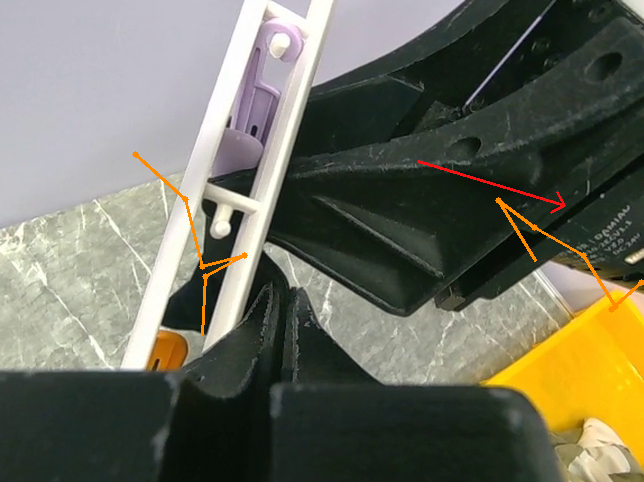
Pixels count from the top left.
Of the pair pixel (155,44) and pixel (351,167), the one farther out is pixel (155,44).
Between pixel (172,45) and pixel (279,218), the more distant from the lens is pixel (172,45).
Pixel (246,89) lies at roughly 12 centimeters from the camera.
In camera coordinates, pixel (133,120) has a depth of 50 centimeters.
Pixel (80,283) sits 50 centimeters from the camera.
